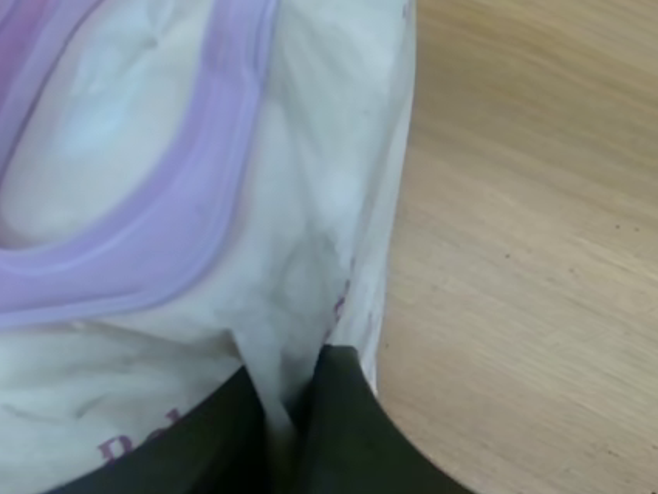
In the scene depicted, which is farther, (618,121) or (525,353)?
(618,121)

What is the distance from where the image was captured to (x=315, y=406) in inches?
4.02

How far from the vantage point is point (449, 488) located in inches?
2.74

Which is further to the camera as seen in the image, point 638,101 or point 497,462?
point 638,101

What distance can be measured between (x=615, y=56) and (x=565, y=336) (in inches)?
4.84

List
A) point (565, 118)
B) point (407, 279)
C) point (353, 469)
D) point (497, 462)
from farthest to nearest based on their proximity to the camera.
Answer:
point (565, 118) → point (407, 279) → point (497, 462) → point (353, 469)

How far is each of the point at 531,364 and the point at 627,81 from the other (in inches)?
4.93

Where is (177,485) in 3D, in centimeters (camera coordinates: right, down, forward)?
(-1.8, 2.9, 7.3)

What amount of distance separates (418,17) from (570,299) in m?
0.125

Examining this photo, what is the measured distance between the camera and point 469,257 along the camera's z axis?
185 millimetres

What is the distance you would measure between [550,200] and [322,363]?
0.376 feet

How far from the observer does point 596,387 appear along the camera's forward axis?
0.550 feet

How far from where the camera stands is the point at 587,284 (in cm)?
18.3

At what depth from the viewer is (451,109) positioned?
214 millimetres

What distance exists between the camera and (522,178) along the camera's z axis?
0.200 m

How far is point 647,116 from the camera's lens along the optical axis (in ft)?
0.709

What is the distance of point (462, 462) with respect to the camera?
0.156 m

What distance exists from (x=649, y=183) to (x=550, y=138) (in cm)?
3.8

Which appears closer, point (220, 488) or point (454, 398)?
point (220, 488)

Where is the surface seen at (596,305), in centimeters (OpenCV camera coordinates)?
(8.3, 1.8, 18.0)

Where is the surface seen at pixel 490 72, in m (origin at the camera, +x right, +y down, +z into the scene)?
(0.060, -0.065, 0.223)

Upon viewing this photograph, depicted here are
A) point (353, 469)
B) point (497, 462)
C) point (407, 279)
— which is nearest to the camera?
point (353, 469)
